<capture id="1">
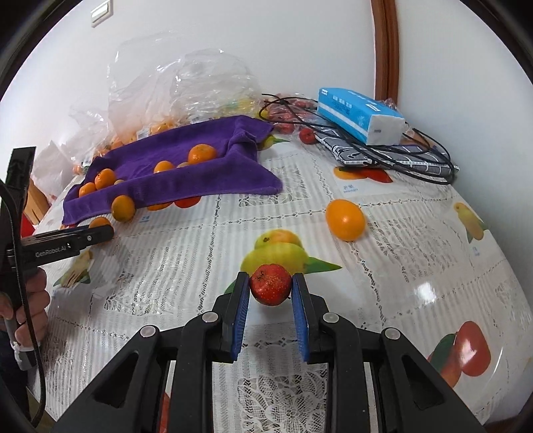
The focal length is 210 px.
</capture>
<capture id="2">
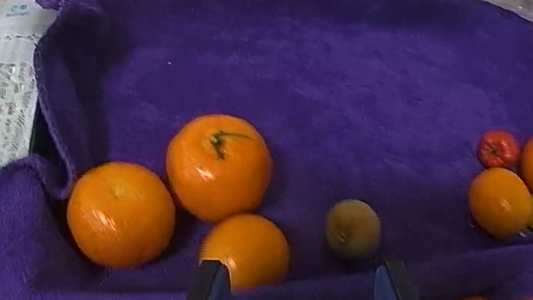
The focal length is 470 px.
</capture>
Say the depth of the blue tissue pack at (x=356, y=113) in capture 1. 0.26 metres
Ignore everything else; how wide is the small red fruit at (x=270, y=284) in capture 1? 0.02 metres
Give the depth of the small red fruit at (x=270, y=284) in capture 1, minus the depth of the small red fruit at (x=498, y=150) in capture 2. -0.15 metres
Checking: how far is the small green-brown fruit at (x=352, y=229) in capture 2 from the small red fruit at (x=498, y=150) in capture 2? 0.11 metres
